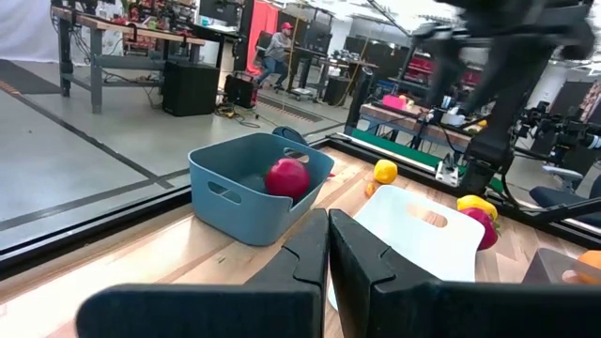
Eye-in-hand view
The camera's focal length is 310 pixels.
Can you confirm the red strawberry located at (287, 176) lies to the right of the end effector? no
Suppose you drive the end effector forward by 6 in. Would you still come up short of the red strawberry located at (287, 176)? yes
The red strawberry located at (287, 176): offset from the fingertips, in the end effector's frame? left: 1.3 in / down: 3.9 in / forward: 12.1 in
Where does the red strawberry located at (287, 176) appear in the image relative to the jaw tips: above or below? above
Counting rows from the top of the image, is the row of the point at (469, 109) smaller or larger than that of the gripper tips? smaller
